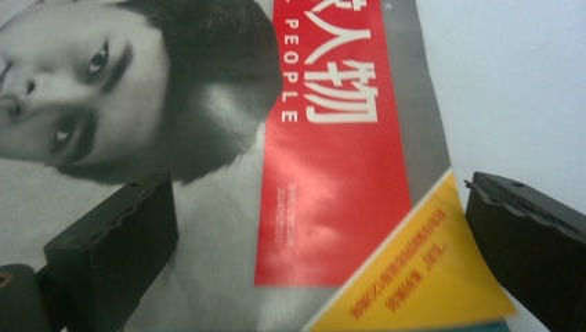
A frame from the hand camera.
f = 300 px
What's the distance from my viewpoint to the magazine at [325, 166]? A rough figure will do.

96 millimeters

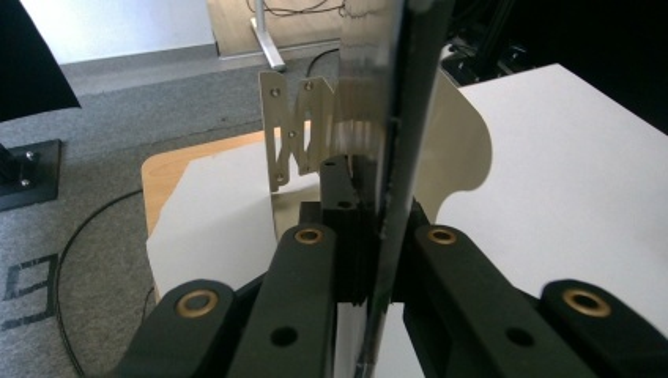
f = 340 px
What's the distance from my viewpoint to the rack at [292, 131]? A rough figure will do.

360 millimeters

